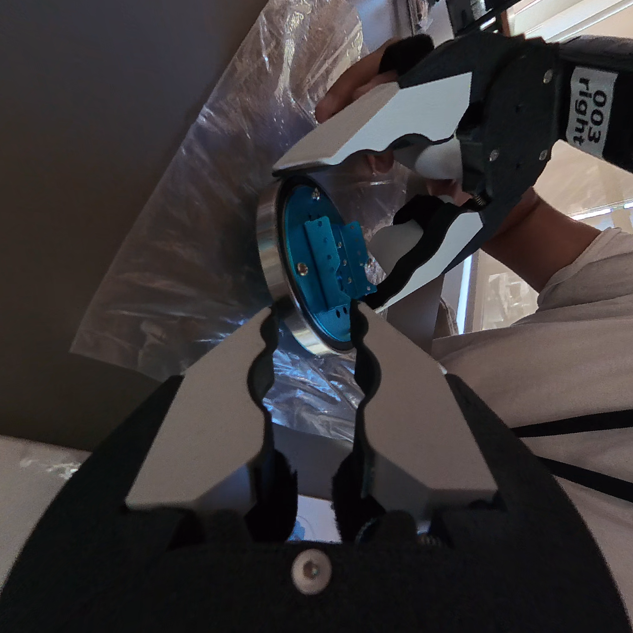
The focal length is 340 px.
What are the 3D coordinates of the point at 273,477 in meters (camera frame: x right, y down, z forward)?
(-0.020, 0.074, 0.146)

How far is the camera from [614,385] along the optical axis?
0.278m

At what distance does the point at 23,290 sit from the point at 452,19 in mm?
2460

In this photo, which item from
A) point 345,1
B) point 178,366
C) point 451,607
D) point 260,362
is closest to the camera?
point 451,607

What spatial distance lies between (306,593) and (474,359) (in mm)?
369

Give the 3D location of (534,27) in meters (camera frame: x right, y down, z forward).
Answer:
(2.542, -3.320, 4.169)

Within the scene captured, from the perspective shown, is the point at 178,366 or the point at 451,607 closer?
the point at 451,607

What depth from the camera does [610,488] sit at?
0.237m

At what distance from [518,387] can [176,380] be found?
33.6cm

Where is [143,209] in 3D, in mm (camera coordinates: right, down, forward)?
(-60, -36, 121)

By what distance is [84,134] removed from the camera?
0.358 feet

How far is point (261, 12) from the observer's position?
188 millimetres

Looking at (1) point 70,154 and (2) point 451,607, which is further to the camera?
(1) point 70,154

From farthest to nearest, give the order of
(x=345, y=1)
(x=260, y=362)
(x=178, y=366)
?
1. (x=345, y=1)
2. (x=178, y=366)
3. (x=260, y=362)

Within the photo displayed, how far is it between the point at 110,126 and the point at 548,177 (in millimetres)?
3711

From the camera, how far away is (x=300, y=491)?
0.162 m

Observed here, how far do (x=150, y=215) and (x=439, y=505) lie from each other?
4.89 inches

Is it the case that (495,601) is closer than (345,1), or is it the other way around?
(495,601)

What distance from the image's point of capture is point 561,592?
4.8 cm

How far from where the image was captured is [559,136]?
20.2 centimetres

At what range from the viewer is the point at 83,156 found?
0.354 feet

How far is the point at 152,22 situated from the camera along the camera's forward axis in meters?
0.135
